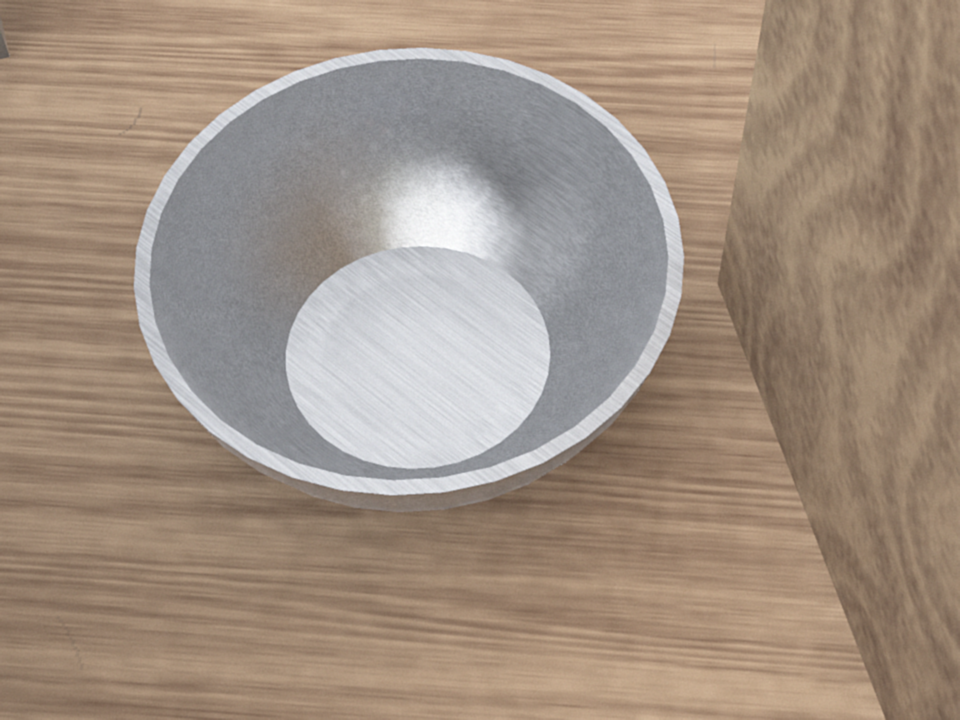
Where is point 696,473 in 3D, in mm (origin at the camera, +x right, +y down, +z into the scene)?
(45, 24, 357)

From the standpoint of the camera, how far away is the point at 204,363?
34.8 centimetres

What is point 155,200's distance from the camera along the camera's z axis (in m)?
0.347

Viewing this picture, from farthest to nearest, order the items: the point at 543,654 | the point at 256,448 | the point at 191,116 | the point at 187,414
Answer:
the point at 191,116 > the point at 187,414 > the point at 543,654 > the point at 256,448

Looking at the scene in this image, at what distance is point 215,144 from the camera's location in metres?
0.356

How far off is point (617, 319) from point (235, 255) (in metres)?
0.083

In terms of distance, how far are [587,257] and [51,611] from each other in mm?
133

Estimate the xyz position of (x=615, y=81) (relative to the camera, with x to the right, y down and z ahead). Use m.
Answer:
(0.033, -0.067, 0.416)

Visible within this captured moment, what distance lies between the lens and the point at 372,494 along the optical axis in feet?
1.019

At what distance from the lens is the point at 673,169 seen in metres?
0.401

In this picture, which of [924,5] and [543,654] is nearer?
[924,5]

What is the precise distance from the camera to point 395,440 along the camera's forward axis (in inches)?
14.10

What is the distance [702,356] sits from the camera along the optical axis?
1.223 ft

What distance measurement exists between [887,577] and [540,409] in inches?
3.31

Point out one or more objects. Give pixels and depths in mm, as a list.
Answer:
- bowl [409,277]: 380 mm

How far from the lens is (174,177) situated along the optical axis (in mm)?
350

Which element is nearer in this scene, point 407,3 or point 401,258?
point 401,258
